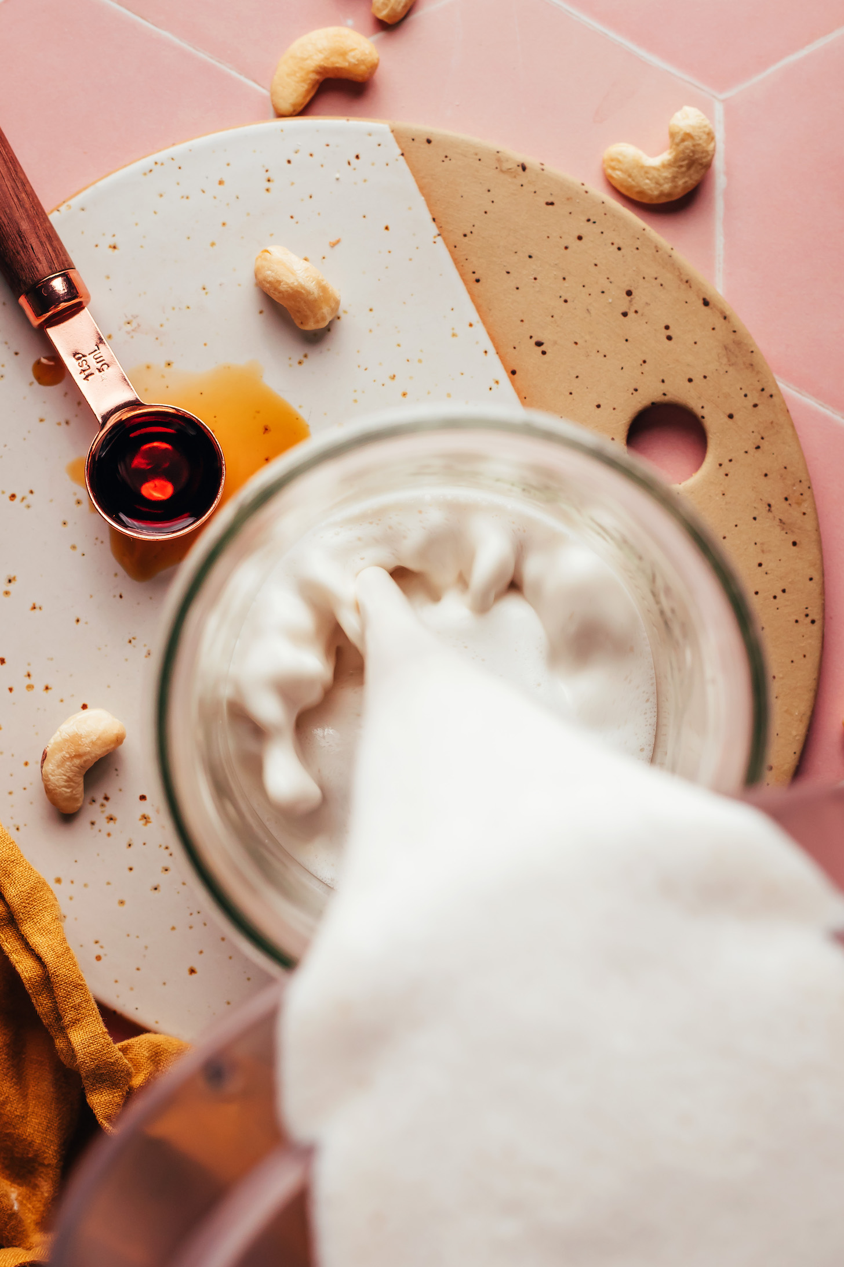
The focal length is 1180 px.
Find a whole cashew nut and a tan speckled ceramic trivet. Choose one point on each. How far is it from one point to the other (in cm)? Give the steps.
Whole cashew nut: at (667, 163), depth: about 25.9 cm
Tan speckled ceramic trivet: at (634, 356), depth: about 24.7 cm
Offset in the image plane: about 4.6 cm
Depth offset = 25.9 - 24.7 = 1.2 cm
Straight-line distance = sqrt(offset in the image plane^2 + depth offset^2) = sqrt(4.6^2 + 1.2^2) = 4.8 cm
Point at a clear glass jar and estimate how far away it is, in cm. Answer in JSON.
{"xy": [419, 463], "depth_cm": 20.7}
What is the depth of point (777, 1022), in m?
0.133
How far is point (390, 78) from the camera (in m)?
0.264
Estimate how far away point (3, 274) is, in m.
0.246
